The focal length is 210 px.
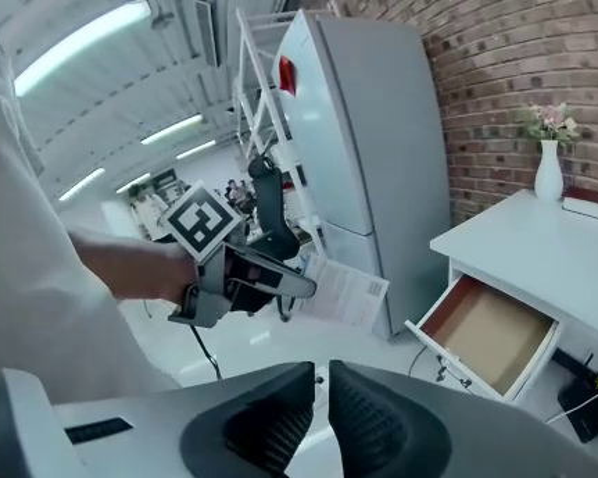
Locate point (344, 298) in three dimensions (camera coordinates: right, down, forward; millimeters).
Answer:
(64, 83, 281)

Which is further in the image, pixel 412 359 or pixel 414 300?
pixel 414 300

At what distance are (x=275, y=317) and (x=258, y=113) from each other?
165.7cm

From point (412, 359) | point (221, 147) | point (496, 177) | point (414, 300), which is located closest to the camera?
point (496, 177)

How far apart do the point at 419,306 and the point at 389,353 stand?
0.345 meters

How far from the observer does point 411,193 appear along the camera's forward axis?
87.4 centimetres

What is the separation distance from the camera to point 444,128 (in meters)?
0.886

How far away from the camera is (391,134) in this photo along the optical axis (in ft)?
2.524

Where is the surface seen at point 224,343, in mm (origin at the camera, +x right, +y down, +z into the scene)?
(-668, 900, 1656)

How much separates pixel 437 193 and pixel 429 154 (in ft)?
0.675

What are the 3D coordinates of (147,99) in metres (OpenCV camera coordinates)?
(-2.484, -2.288, 2.735)

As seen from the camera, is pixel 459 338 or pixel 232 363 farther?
pixel 232 363

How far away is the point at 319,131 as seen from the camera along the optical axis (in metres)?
0.847

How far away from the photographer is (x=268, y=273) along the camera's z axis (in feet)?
0.827

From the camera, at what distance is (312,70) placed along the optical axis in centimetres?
67.6

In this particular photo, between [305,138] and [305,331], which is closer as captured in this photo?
[305,138]

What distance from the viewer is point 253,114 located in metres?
2.057

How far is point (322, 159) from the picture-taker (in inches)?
36.75

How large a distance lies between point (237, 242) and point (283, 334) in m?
1.454

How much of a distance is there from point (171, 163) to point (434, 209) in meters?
5.552

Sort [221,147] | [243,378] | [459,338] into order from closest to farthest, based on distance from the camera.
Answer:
[243,378], [459,338], [221,147]

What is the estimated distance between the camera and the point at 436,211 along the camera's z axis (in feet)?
3.133

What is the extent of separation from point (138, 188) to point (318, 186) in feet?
18.178
